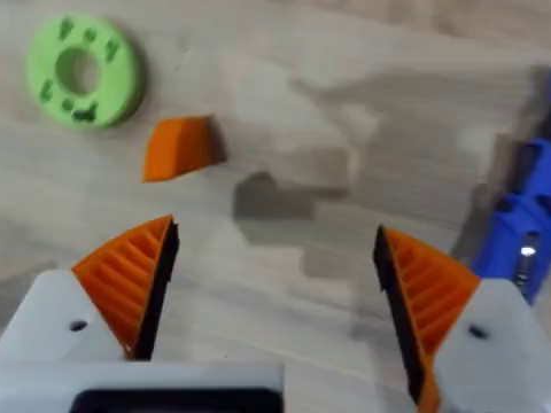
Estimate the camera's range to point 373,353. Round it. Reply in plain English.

Seen from the camera, point 373,353 lies at a depth of 36 cm.

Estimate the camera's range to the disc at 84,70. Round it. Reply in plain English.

Seen from the camera, the disc at 84,70 lies at a depth of 33 cm.

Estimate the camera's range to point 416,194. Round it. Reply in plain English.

Seen from the camera, point 416,194 lies at a depth of 32 cm.

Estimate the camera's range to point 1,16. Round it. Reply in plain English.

Seen from the camera, point 1,16 lies at a depth of 34 cm.

